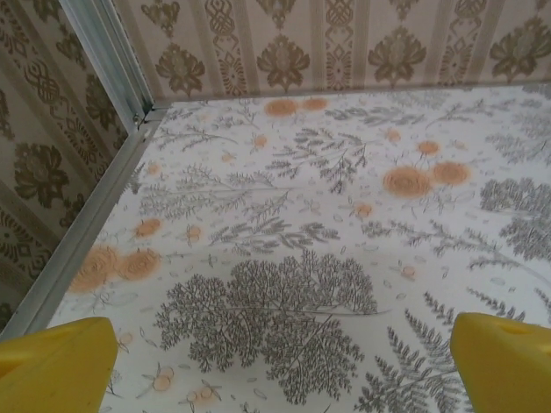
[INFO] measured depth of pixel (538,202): 11 inches.
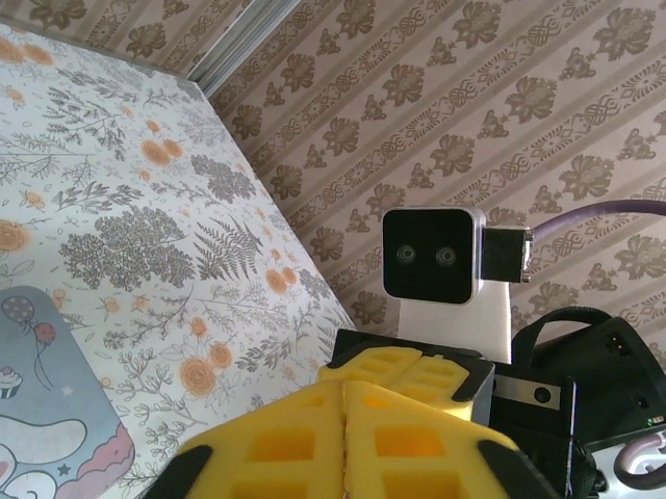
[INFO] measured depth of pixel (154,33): 25 inches.
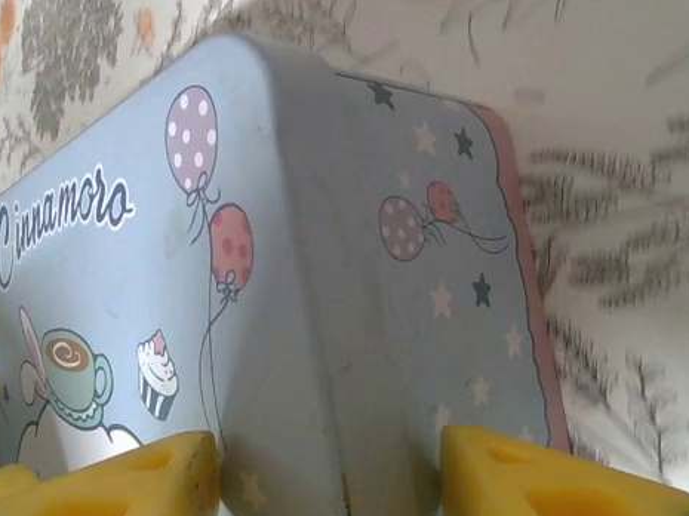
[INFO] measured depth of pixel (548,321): 5 inches.
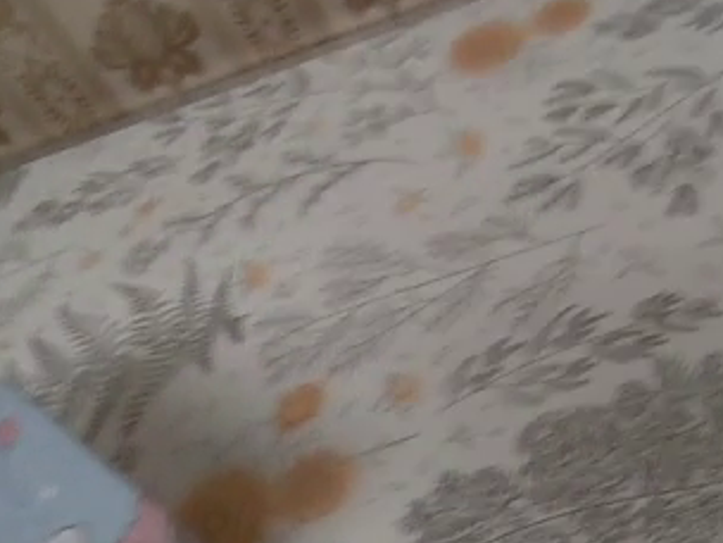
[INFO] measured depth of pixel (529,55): 18 inches.
